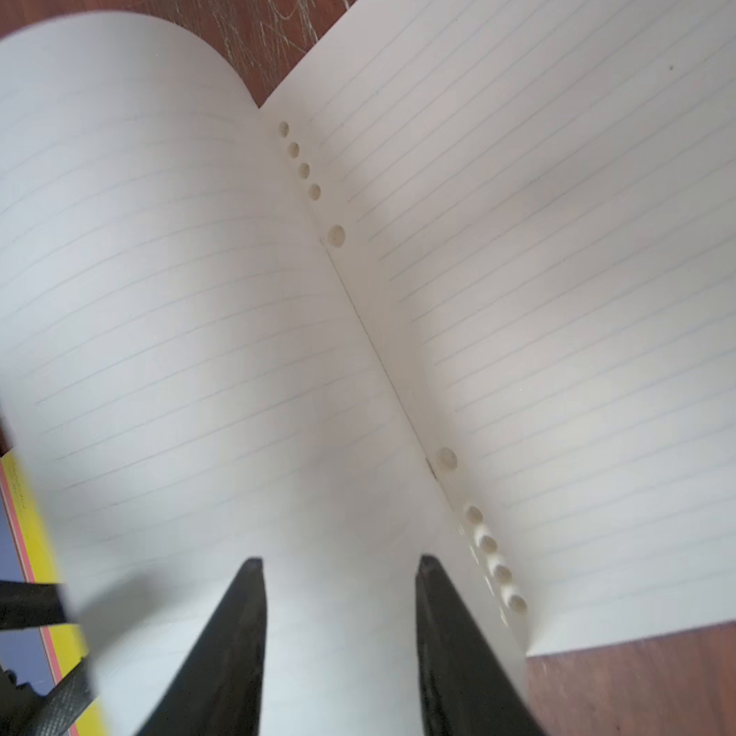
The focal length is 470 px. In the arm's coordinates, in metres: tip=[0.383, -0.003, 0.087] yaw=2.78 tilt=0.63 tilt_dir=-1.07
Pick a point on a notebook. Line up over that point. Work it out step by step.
Notebook: pixel (577, 304)
Going straight down, the gripper lands at: (460, 468)
Error right in the image ≈ 0.035 m
Error up in the image ≈ 0.054 m
Image right, in the arm's axes = (cos(yaw), sin(yaw)) = (cos(2.78), sin(2.78)) = (-0.935, 0.354)
Image up, in the arm's axes = (-sin(yaw), cos(yaw)) = (-0.354, -0.935)
Move = error right × image right + error up × image up = 0.035 × (-0.935, 0.354) + 0.054 × (-0.354, -0.935) = (-0.052, -0.038) m
Target = tip + move = (0.383, -0.003) + (-0.052, -0.038) = (0.331, -0.041) m
Distance to move = √((-0.052)² + (-0.038)²) = 0.064 m
Lined up before the move (within 0.02 m)? 0.064 ≥ 0.02, so no
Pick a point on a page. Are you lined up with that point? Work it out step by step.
Page: pixel (683, 261)
Going straight down, the gripper lands at: (460, 468)
Error right in the image ≈ 0.061 m
Error up in the image ≈ 0.066 m
Image right, in the arm's axes = (cos(yaw), sin(yaw)) = (cos(2.78), sin(2.78)) = (-0.935, 0.354)
Image up, in the arm's axes = (-sin(yaw), cos(yaw)) = (-0.354, -0.935)
Move = error right × image right + error up × image up = 0.061 × (-0.935, 0.354) + 0.066 × (-0.354, -0.935) = (-0.080, -0.040) m
Target = tip + move = (0.383, -0.003) + (-0.080, -0.040) = (0.303, -0.043) m
Distance to move = √((-0.080)² + (-0.040)²) = 0.089 m
Lined up (within 0.02 m)? 0.089 ≥ 0.02, so no
